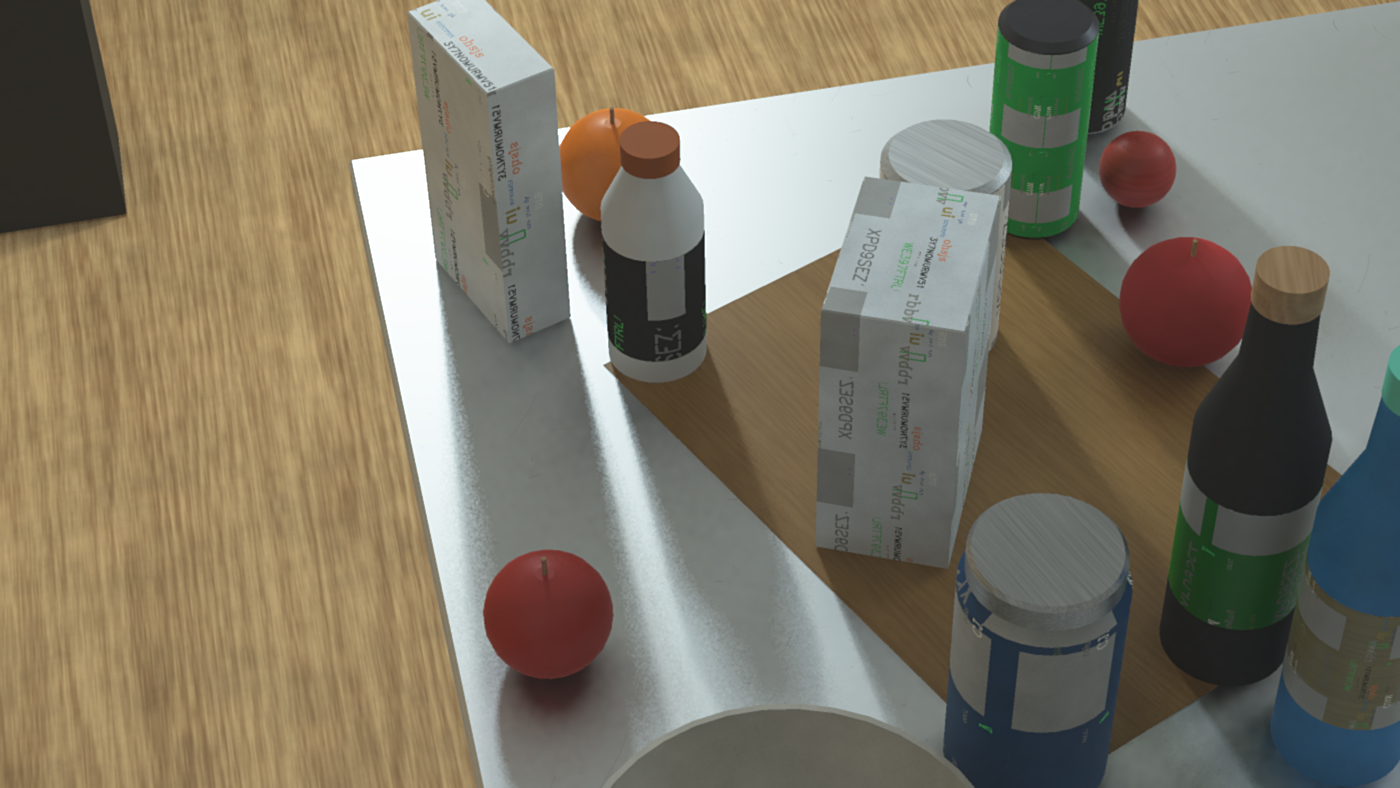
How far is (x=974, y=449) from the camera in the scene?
1303mm

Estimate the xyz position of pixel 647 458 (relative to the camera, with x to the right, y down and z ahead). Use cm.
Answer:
(-2.7, 3.3, 132.1)

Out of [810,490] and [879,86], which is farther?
[879,86]

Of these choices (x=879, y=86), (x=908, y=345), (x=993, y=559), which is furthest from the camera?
(x=879, y=86)

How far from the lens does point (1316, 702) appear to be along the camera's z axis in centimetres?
113.6

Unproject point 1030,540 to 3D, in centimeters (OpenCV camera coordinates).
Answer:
(13.8, 6.1, 108.3)

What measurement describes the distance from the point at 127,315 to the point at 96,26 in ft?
1.63

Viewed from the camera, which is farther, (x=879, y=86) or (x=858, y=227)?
(x=879, y=86)

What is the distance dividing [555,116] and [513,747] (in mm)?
323

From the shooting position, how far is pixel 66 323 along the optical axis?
255.3 cm

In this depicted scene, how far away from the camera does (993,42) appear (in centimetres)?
286.3

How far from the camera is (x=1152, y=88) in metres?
1.54

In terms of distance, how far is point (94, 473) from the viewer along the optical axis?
2.40 metres

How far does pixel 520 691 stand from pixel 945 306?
0.27m

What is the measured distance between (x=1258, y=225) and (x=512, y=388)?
0.43m

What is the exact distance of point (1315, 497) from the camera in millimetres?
1134

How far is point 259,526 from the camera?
235.1 cm
